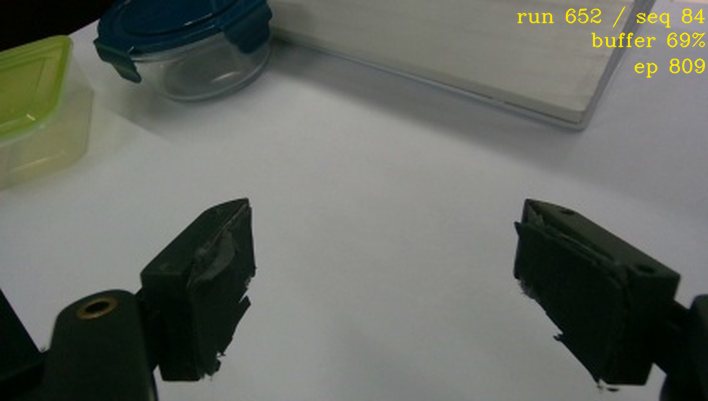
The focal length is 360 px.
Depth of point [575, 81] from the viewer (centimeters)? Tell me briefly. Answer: Looking through the camera, point [575, 81] is about 25.4 cm away.
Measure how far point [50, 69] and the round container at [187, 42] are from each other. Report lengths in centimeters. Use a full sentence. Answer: The Euclidean distance from point [50, 69] to the round container at [187, 42] measures 14.2 cm.
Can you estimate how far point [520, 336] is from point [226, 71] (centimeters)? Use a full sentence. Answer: In the real scene, point [226, 71] and point [520, 336] are separated by 31.2 cm, point to point.
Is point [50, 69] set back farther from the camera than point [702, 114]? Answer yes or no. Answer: yes
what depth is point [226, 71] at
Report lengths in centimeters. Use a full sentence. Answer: Seen from the camera, point [226, 71] lies at a depth of 33.1 cm.
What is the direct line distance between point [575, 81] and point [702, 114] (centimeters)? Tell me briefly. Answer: The estimated distance from point [702, 114] to point [575, 81] is 8.0 cm.
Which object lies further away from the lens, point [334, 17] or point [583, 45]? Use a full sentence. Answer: Of point [334, 17] and point [583, 45], the one with the larger depth is point [334, 17].
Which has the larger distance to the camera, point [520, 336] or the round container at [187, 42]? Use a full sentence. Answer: Between point [520, 336] and the round container at [187, 42], the greater distance from the camera belongs to the round container at [187, 42].
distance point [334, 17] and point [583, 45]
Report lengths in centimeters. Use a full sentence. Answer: The real-world distance between point [334, 17] and point [583, 45] is approximately 22.4 cm.
